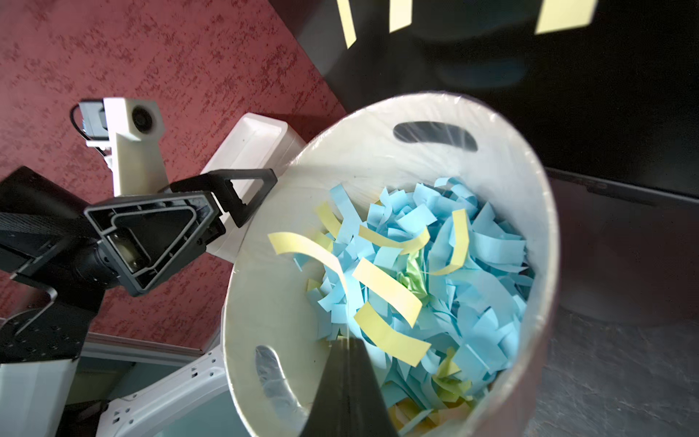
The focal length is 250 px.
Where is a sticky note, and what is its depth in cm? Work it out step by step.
Position in the image: (404, 348)
Endpoints: (356, 313), (422, 357)
Span in the image = sqrt((422 - 356)^2 + (357 - 313)^2) = 79 px
Real span: about 6.2 cm
Distance = focal length * real span / span in the image = 250 * 6.2 / 79 = 19.6 cm
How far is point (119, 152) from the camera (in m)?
0.198
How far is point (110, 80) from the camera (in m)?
0.451
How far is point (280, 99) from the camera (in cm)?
63.4
